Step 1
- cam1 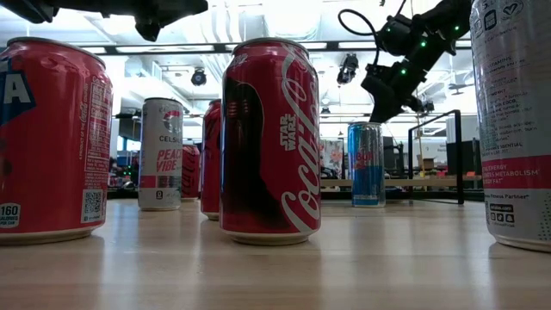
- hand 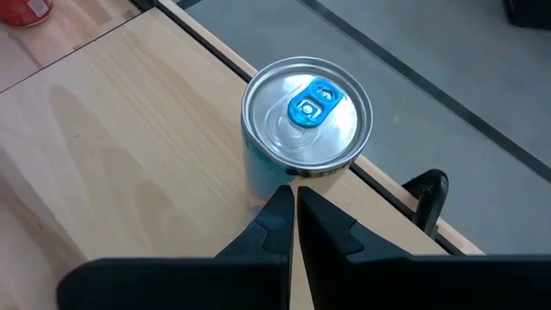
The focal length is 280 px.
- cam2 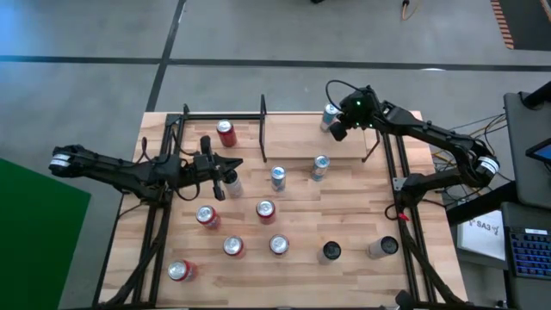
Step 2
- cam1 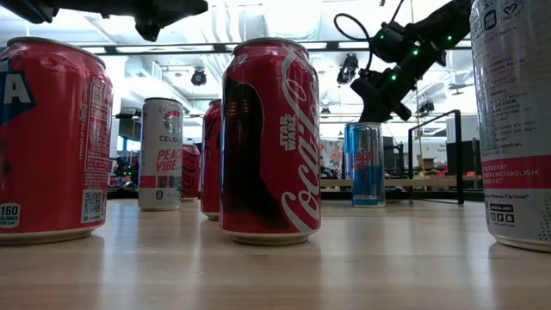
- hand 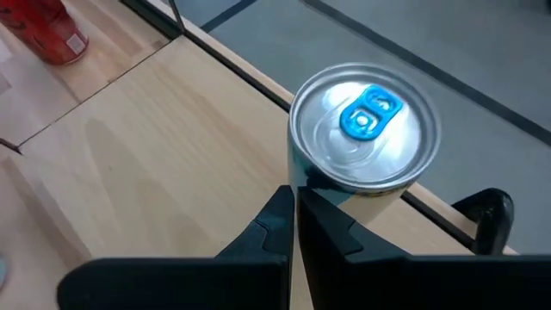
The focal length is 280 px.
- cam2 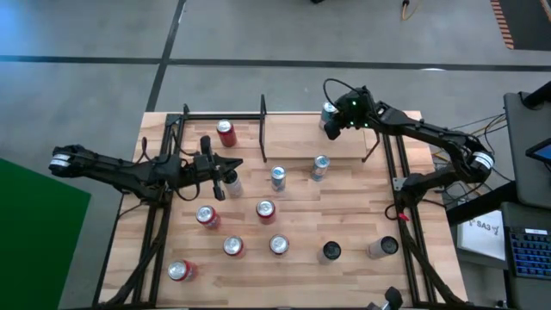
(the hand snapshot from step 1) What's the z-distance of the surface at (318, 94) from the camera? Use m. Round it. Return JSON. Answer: {"value_m": 0.1}
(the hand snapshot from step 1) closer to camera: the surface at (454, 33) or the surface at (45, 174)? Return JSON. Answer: {"value": "surface at (45, 174)"}
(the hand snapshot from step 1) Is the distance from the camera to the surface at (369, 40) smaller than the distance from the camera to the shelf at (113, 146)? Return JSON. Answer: {"value": false}
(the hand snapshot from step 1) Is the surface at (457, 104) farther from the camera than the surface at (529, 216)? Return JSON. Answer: {"value": true}
